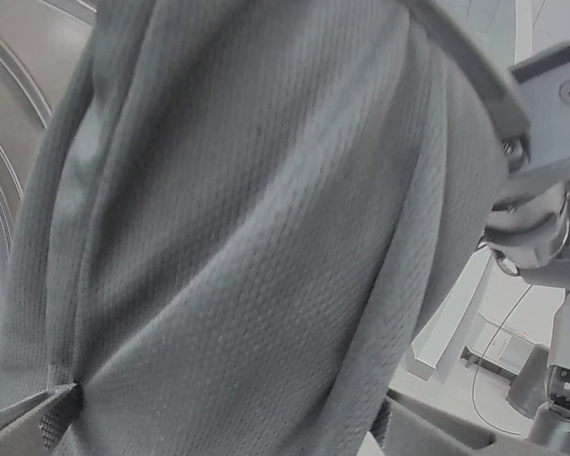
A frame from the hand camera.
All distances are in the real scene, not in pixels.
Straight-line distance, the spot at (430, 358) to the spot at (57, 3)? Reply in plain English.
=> distance from the spot at (430, 358) to the spot at (57, 3) is roughly 1.98 m
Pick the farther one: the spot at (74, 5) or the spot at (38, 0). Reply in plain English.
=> For the spot at (74, 5) versus the spot at (38, 0), the deeper object is the spot at (74, 5).
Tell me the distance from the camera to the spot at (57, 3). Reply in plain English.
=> The spot at (57, 3) has a depth from the camera of 0.14 m.
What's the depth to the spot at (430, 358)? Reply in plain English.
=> The depth at the spot at (430, 358) is 1.55 m.
